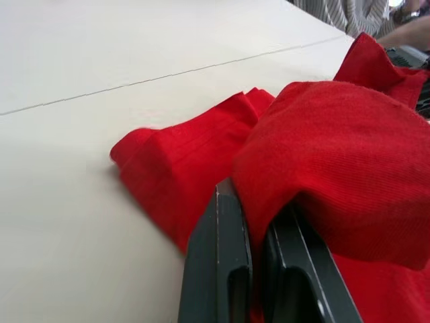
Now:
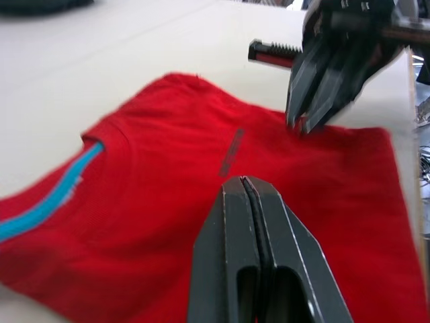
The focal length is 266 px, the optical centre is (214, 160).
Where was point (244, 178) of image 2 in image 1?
on the gripper
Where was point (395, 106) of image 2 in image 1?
out of view
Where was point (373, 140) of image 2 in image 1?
out of view
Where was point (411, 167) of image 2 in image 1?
out of view
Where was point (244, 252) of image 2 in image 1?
on the gripper
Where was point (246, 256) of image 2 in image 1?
on the gripper
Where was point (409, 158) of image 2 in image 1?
out of view
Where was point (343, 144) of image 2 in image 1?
out of view
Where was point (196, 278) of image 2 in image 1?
on the gripper
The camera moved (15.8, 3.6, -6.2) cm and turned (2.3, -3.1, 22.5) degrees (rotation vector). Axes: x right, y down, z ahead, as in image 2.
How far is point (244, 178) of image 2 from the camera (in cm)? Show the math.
Same point in image 1: it moves with the camera, so can't triangulate
Depth ≈ 8.8 cm
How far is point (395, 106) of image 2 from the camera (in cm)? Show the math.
Same point in image 1: out of view, so can't triangulate
Depth ≈ 23.7 cm
